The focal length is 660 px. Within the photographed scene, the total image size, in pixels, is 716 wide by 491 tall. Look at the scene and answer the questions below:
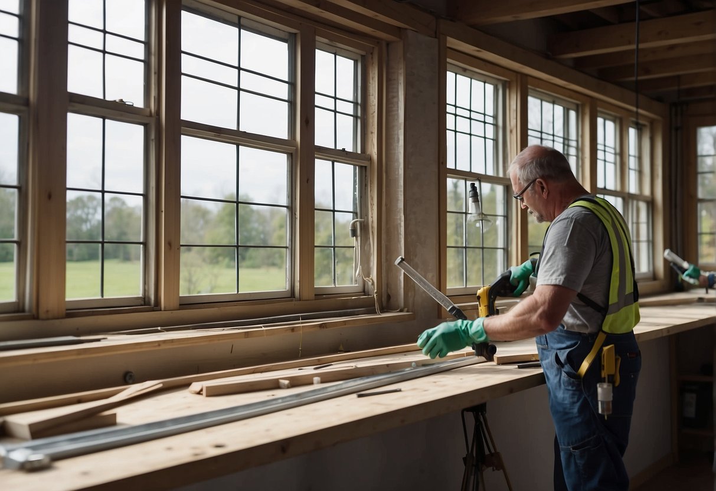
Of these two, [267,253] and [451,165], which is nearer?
[267,253]

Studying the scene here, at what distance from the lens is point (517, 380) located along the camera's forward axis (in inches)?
108

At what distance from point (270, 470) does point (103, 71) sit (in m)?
1.80

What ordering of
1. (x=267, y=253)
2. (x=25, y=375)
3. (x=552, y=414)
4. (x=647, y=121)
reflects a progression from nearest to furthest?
(x=25, y=375), (x=552, y=414), (x=267, y=253), (x=647, y=121)

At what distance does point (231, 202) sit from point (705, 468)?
489 centimetres

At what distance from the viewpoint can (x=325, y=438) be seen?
192 cm

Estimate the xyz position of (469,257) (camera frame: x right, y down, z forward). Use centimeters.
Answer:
(80, 9, 473)

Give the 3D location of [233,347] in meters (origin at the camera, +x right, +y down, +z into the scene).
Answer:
(-0.56, 0.46, 2.96)

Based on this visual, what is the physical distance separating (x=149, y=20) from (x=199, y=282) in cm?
119

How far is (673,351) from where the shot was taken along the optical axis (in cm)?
605

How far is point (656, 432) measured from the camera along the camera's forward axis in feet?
18.7

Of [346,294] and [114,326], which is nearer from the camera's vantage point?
[114,326]

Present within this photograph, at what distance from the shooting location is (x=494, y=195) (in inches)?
197

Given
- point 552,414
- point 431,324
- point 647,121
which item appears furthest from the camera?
point 647,121

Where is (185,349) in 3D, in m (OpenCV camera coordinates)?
(-0.73, 0.44, 2.78)

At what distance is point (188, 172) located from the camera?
3.04 m

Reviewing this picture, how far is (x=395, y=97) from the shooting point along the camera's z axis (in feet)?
12.8

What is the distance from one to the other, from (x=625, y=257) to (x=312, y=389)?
1322 mm

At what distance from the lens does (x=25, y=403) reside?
211 cm

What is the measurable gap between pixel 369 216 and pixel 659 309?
296 centimetres

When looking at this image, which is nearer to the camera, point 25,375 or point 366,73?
point 25,375

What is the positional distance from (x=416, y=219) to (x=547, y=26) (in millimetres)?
2416

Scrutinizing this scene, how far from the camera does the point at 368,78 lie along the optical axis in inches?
155
